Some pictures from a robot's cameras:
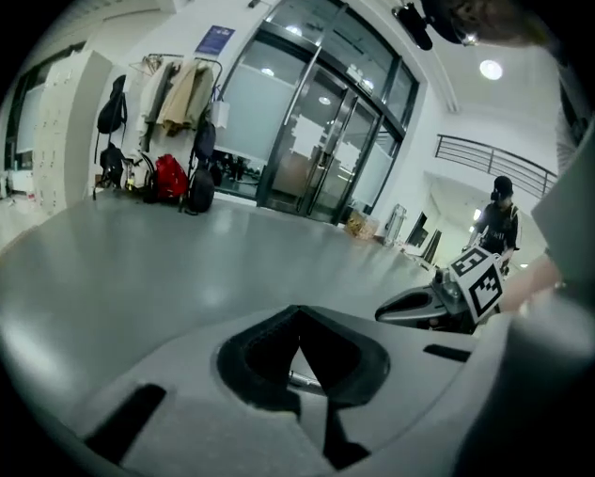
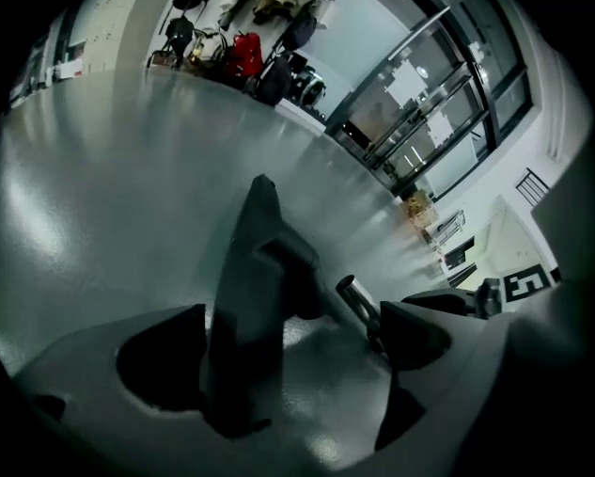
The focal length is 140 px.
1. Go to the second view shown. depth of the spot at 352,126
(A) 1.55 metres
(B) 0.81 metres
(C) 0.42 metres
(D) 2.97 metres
(A)
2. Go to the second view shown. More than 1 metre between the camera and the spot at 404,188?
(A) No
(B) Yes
(B)
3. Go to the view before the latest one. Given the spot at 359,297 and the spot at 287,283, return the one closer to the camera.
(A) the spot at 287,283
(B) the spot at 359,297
(A)
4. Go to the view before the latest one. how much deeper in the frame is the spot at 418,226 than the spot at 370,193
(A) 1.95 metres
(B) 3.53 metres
(A)
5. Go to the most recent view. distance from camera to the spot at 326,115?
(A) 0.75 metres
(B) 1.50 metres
(B)
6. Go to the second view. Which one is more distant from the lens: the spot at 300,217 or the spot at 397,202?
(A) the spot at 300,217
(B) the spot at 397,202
(B)
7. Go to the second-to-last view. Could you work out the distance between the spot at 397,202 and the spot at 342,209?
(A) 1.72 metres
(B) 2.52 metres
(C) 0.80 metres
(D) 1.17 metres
(A)
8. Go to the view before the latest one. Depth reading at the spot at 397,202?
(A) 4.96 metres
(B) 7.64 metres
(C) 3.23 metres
(C)
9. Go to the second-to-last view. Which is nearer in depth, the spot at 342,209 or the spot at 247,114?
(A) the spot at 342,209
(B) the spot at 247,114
(B)
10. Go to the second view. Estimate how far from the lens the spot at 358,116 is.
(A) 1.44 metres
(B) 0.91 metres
(A)
